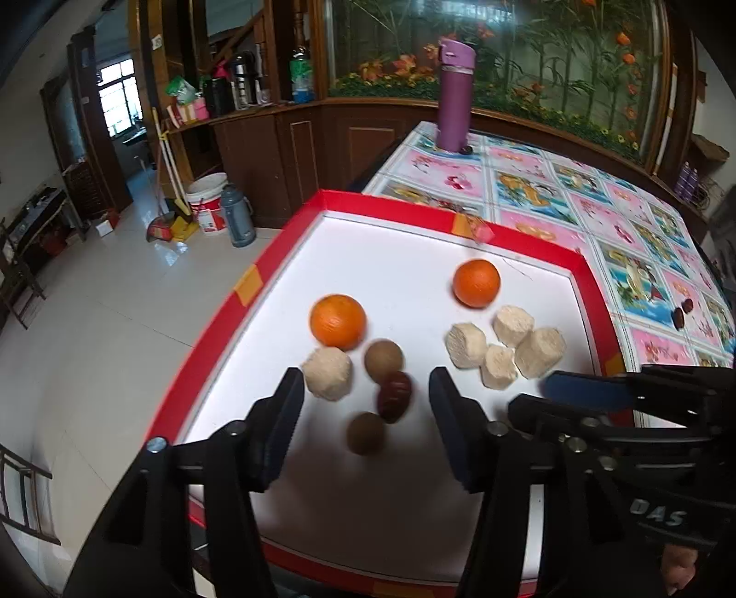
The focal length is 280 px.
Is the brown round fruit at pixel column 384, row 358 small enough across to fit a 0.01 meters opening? Nope.
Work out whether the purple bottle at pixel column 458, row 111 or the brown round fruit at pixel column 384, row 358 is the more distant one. Farther: the purple bottle
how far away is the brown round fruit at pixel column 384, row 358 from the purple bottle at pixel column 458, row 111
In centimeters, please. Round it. Best guess: 46 centimeters.
